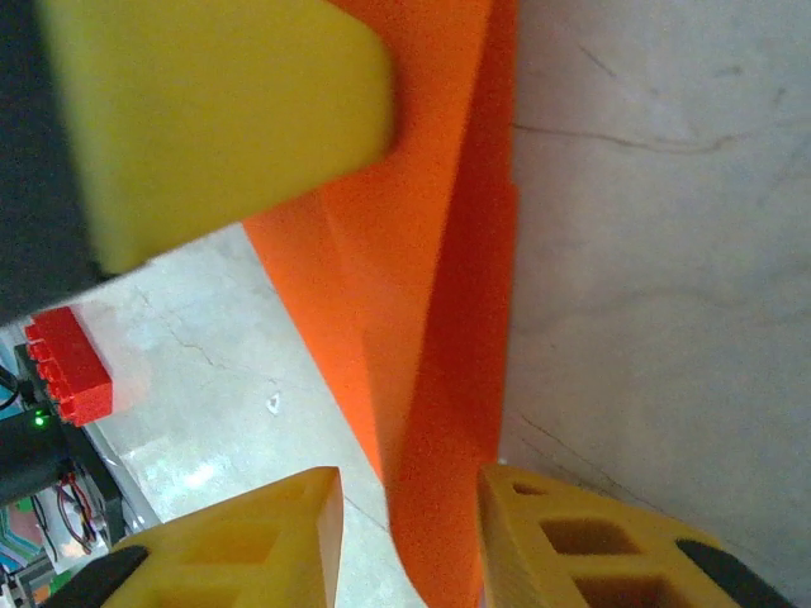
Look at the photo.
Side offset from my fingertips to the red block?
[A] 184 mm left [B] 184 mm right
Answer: A
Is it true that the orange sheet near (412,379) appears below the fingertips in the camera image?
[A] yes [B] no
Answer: B
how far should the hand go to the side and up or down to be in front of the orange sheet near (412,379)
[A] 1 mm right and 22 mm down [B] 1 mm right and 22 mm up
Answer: B
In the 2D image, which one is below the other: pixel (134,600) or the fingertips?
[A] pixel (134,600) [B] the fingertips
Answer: A
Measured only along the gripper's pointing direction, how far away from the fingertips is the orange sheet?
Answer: 6 mm
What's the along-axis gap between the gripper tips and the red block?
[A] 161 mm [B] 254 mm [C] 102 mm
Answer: A
